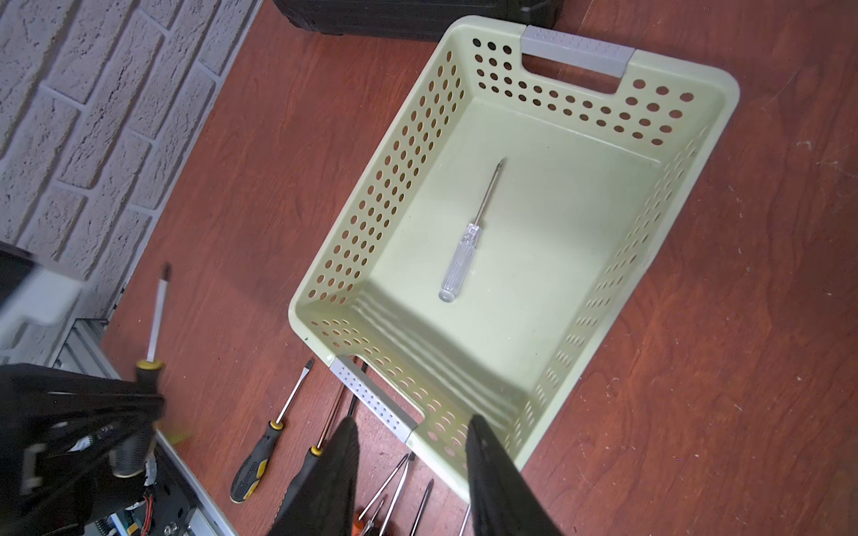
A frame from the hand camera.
What forward distance along the approach axis separates the fingertips from the screwdriver at [460, 263] in inches? A rough figure will do.
8 inches forward.
In this picture, the screwdriver at [460, 263] is left of the gripper or right?
right
